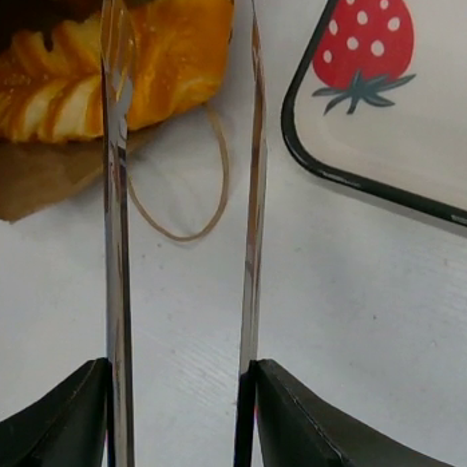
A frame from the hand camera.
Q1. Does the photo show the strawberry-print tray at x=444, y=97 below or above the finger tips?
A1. above

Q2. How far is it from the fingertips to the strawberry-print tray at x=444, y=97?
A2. ~24.4 cm

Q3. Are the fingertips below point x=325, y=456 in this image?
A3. no

